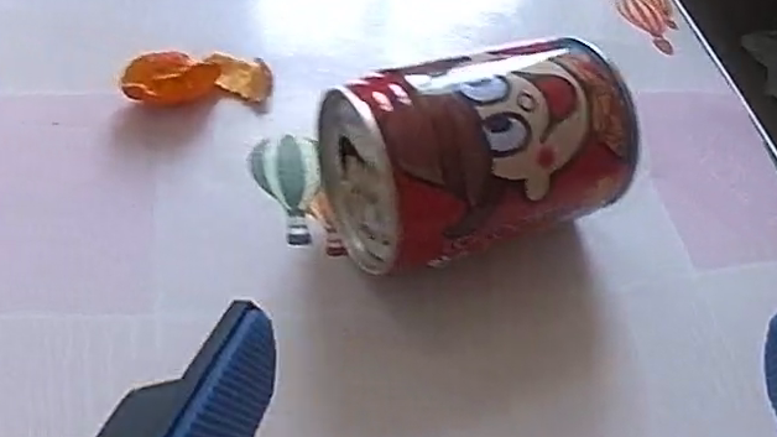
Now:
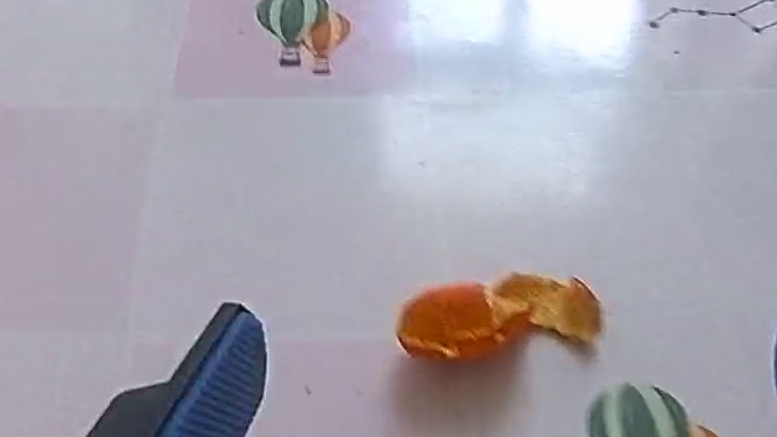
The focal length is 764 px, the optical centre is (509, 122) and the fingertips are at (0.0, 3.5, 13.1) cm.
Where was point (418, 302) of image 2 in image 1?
[138, 60]
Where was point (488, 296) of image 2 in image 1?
[191, 68]
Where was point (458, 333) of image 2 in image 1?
[157, 76]
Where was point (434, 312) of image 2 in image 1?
[145, 65]
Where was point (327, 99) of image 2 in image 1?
out of view
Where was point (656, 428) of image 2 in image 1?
[303, 166]
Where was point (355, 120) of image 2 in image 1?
out of view
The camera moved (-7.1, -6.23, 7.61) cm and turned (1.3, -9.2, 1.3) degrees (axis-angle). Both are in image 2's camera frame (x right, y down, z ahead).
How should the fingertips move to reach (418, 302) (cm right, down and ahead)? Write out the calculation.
Same point in image 1: (138, 60)
Lens distortion: noticeable, but triangulation still works here
Without the rotation = (138, 60) rotated by (-1.3, 9.2, -1.3) degrees = (279, 87)
Parallax in y = 87 − 302 = -215 px
Pixels from centre = 87 − 122 = -35 px
Depth = (focal length × move down − pixels from centre × move ahead) ÷ parallax = (764 × (-6.23) − (-35) × 7.61) ÷ (-215) = (-4759.72 − (-266.35)) ÷ (-215) = -4493.37 ÷ (-215) = 20.9 cm
Right of the camera ≈ -2.6 cm
Down from the camera ≈ 5.1 cm
From the fingertips = (right, down, depth) − fingertips = (-2.6, 5.1, 20.9) − (0.0, 3.5, 13.1) = (-2.6, 1.6, 7.8) cm
Would closing now pinch that exact spot? no
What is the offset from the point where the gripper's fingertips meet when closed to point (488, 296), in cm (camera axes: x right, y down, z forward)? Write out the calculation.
Same point in image 1: (191, 68)
Lens distortion: noticeable, but triangulation still works here
Without the rotation = (191, 68) rotated by (-1.3, 9.2, -1.3) degrees = (326, 93)
Parallax in y = 93 − 296 = -203 px
Pixels from centre = 93 − 122 = -29 px
Depth = (focal length × move down − pixels from centre × move ahead) ÷ parallax = (764 × (-6.23) − (-29) × 7.61) ÷ (-203) = (-4759.72 − (-220.69)) ÷ (-203) = -4539.03 ÷ (-203) = 22.4 cm
Right of the camera = (x − centre x) × depth ÷ focal length = (488 − 509) × 22.4 ÷ 764 = -0.6 cm
Down from the camera = (y − centre y) × depth ÷ focal length = (296 − 122) × 22.4 ÷ 764 = 5.1 cm
From the fingertips = (right, down, depth) − fingertips = (-0.6, 5.1, 22.4) − (0.0, 3.5, 13.1) = (-0.6, 1.6, 9.3) cm
Would closing now pinch that exact spot? no
